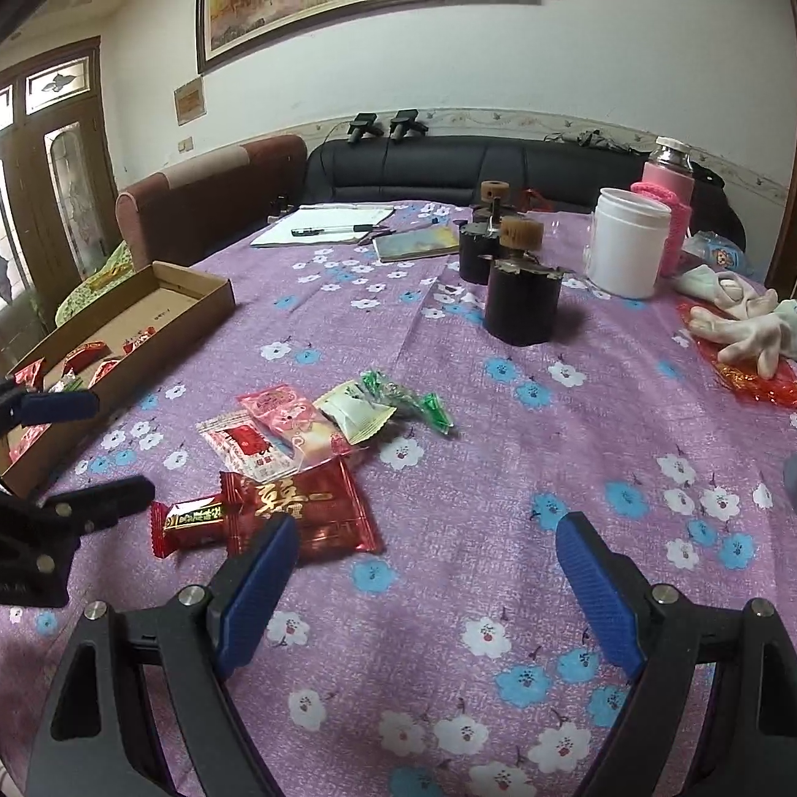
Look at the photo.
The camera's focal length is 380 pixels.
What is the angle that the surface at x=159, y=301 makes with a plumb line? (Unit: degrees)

86 deg.

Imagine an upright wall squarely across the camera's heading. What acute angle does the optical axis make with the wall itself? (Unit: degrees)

47 deg.

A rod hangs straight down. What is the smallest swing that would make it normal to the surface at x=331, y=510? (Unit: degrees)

27 deg.

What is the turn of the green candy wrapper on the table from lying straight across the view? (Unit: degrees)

40 deg.

